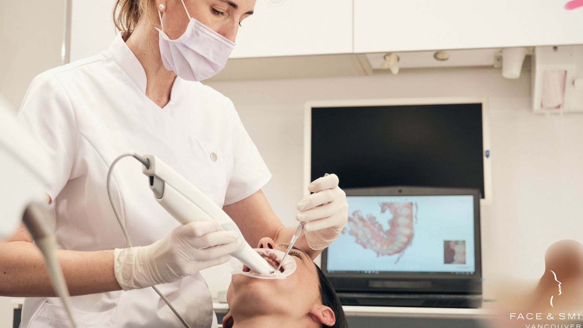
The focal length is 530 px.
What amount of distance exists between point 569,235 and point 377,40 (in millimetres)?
1131

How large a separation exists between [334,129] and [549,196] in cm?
94

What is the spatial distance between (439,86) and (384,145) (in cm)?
38

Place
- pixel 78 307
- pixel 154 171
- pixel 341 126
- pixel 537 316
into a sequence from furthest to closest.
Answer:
pixel 341 126
pixel 537 316
pixel 78 307
pixel 154 171

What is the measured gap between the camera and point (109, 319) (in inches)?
42.5

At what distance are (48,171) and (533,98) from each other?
2209 mm

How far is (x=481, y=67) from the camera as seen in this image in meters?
2.35

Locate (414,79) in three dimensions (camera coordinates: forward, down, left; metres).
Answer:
(2.41, -0.38, -0.55)

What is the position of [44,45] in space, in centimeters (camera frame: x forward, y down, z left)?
(262, -60, 125)

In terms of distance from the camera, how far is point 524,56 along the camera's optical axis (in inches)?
84.6

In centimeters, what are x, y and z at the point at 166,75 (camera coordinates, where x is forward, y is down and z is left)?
(129, -22, 31)

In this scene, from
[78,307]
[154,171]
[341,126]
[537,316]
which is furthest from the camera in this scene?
[341,126]

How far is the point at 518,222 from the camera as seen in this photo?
2270 mm

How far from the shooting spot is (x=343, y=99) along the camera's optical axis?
2.46 metres

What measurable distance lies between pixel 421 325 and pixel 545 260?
766 millimetres

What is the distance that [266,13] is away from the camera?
7.10 ft

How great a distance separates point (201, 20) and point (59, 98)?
359 mm

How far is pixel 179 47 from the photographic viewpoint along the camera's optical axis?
1.20m

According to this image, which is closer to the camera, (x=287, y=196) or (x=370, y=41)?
(x=370, y=41)

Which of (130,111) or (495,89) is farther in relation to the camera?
(495,89)

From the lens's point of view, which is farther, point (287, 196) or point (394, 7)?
point (287, 196)

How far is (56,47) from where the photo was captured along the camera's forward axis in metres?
2.61

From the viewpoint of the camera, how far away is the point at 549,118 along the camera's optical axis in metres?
2.28
